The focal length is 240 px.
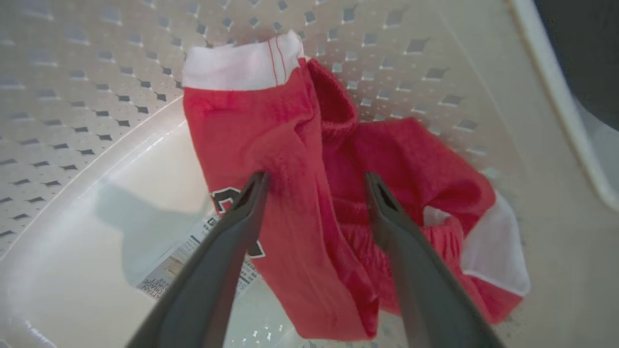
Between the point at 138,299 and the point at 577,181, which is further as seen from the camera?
the point at 138,299

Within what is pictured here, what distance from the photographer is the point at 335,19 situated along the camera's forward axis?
9.3 cm

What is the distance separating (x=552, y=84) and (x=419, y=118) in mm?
53

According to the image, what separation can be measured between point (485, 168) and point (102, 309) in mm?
251

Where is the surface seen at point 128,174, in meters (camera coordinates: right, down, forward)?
(-0.114, 0.005, 0.146)

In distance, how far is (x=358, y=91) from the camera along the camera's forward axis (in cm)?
12.9

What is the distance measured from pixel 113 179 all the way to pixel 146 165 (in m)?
0.02

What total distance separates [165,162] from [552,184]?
0.20 m

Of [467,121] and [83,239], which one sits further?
[83,239]

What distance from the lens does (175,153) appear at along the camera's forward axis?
156 mm

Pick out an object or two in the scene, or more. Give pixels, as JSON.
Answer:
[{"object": "paper label", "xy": [169, 272]}, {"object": "basket", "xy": [72, 87]}, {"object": "red garment", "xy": [290, 145]}]

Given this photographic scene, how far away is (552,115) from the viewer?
0.237 ft

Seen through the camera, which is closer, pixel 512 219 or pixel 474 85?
pixel 474 85

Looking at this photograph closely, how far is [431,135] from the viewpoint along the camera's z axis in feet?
0.38

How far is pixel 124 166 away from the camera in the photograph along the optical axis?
144mm

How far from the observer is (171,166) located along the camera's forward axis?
6.22 inches

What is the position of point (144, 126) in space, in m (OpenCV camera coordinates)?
(-0.095, -0.023, 0.134)

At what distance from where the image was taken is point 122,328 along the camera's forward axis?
0.16 meters
